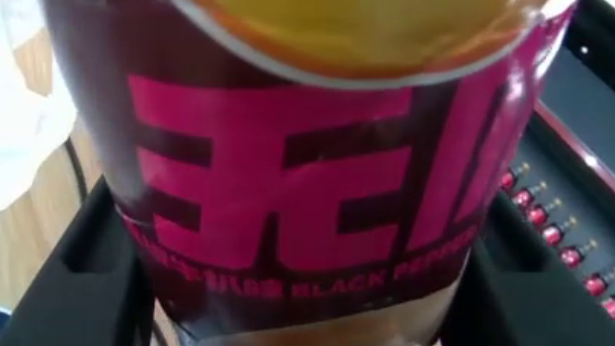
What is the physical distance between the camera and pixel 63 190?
1.137 feet

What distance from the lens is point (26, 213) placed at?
299mm

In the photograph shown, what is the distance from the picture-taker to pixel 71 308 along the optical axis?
0.234ft

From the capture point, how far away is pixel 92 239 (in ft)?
0.282
